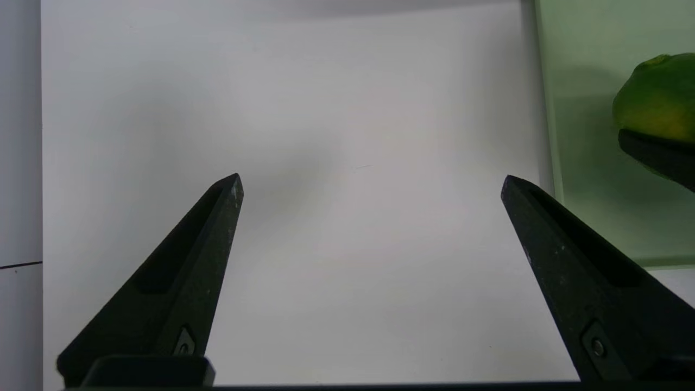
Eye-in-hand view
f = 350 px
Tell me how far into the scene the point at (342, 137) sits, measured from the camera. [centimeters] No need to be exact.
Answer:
~29 cm
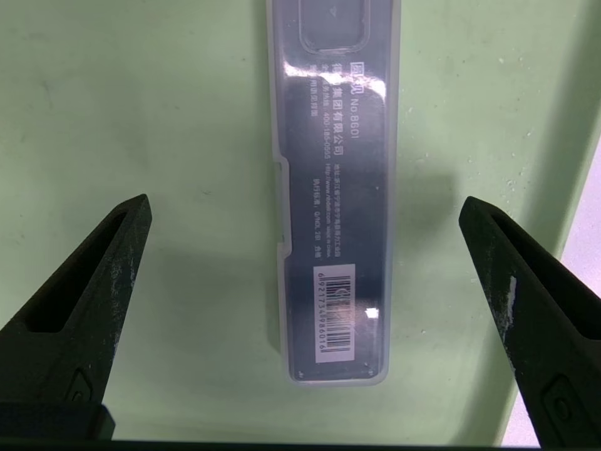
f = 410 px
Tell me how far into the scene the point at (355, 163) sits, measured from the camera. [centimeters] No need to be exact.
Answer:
~12 cm
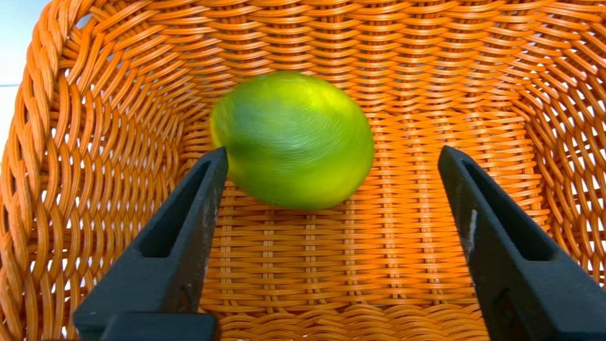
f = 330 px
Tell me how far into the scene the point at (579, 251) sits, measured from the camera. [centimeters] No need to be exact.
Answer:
~18 cm
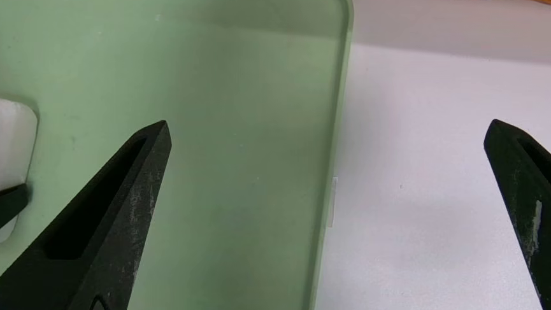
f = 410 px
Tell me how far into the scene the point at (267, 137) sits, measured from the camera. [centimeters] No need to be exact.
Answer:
~25 cm
